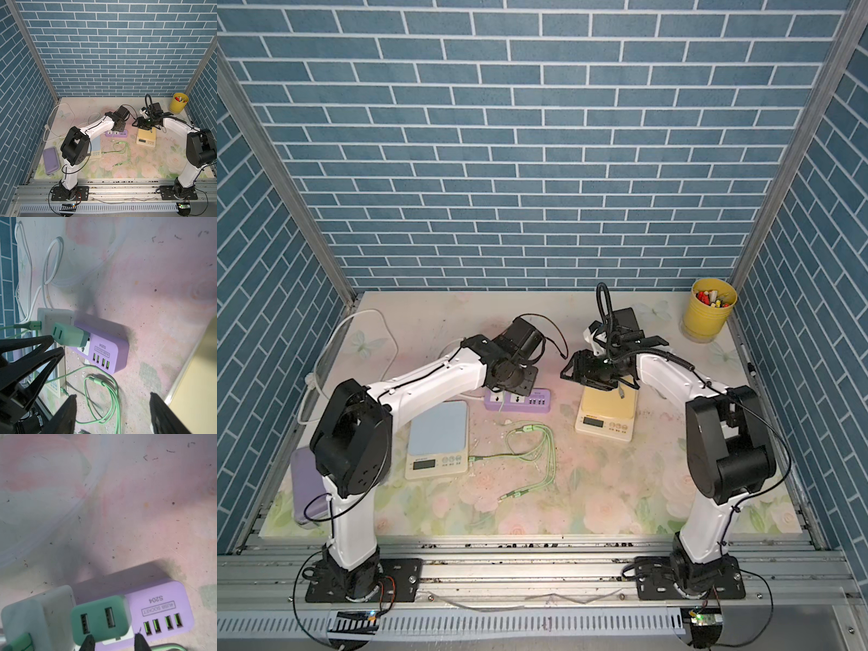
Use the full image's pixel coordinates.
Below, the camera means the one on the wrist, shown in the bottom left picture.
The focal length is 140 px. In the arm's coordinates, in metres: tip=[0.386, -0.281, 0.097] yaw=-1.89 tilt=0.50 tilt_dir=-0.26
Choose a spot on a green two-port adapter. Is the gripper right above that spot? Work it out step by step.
Green two-port adapter: at (100, 619)
Spot straight below the gripper: (115, 629)
Gap right in the picture ≈ -0.010 m
Gap up in the picture ≈ 0.006 m
Picture right, in the arm's axes = (cos(yaw), sin(yaw)) = (cos(-1.89), sin(-1.89)) = (-0.314, -0.949)
Picture up, in the arm's axes = (-sin(yaw), cos(yaw)) = (0.949, -0.314)
Move = gap right · picture right + gap up · picture up = -0.010 · (-0.314, -0.949) + 0.006 · (0.949, -0.314) = (0.009, 0.008) m
Goal = tip + move = (0.386, -0.281) + (0.009, 0.008) = (0.395, -0.273) m
Length of the move = √(0.009² + 0.008²) = 0.012 m
Lined up (within 0.02 m)? 0.012 < 0.02, so yes
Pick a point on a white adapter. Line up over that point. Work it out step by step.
White adapter: at (40, 624)
Spot straight below the gripper: (115, 629)
Gap right in the picture ≈ -0.049 m
Gap up in the picture ≈ 0.008 m
Picture right, in the arm's axes = (cos(yaw), sin(yaw)) = (cos(-1.89), sin(-1.89)) = (-0.314, -0.949)
Picture up, in the arm's axes = (-sin(yaw), cos(yaw)) = (0.949, -0.314)
Move = gap right · picture right + gap up · picture up = -0.049 · (-0.314, -0.949) + 0.008 · (0.949, -0.314) = (0.023, 0.044) m
Goal = tip + move = (0.386, -0.281) + (0.023, 0.044) = (0.409, -0.237) m
Length of the move = √(0.023² + 0.044²) = 0.050 m
Lined up before the move (within 0.02 m)? 0.050 ≥ 0.02, so no
